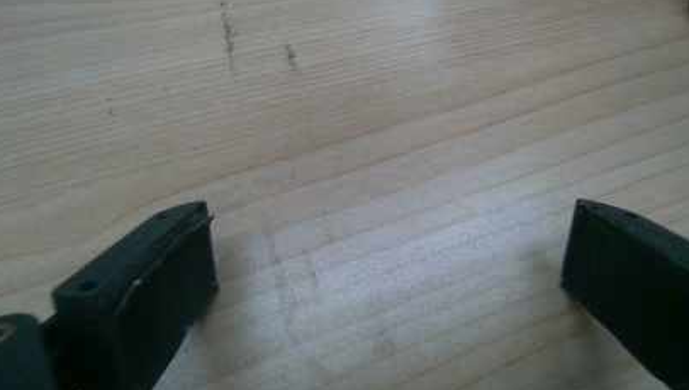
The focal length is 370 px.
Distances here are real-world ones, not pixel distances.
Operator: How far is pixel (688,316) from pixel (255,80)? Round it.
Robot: Close to 13 centimetres.
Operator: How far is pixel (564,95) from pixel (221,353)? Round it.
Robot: Close to 14 centimetres.
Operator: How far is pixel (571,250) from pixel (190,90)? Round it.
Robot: Close to 13 centimetres.
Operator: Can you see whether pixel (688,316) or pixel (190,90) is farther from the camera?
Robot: pixel (190,90)
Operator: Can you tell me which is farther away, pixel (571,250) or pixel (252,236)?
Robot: My answer is pixel (252,236).
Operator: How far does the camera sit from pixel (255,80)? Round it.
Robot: 13 centimetres, roughly.
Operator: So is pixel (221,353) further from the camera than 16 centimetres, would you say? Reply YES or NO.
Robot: NO
